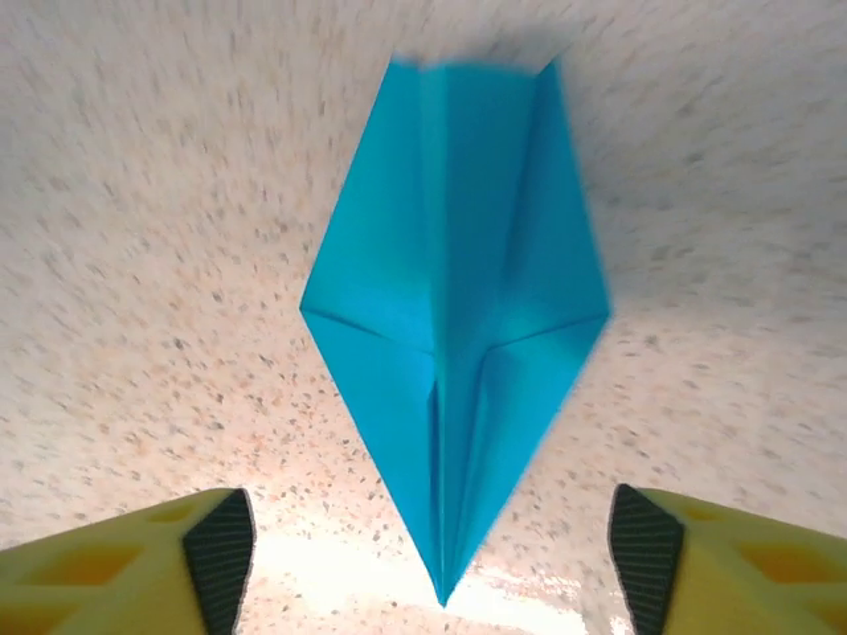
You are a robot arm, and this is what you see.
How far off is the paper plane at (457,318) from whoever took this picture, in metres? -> 0.177 m
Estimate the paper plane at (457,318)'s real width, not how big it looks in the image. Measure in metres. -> 0.111 m
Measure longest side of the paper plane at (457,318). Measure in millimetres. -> 169 mm
